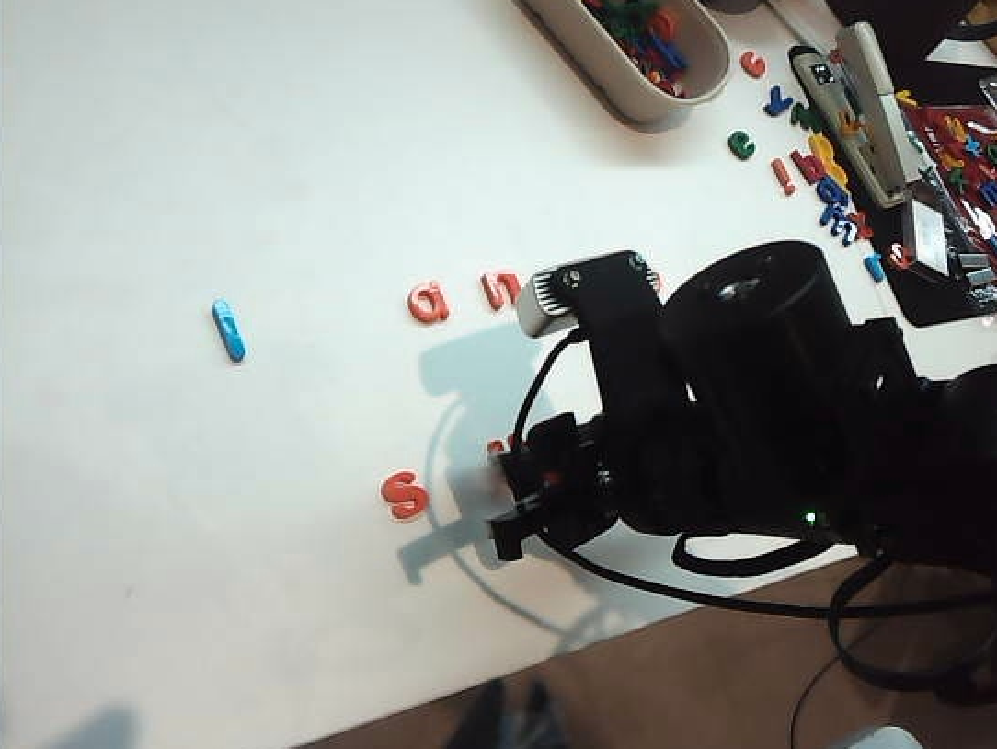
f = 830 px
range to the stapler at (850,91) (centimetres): 75.3
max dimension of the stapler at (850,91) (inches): 5.5
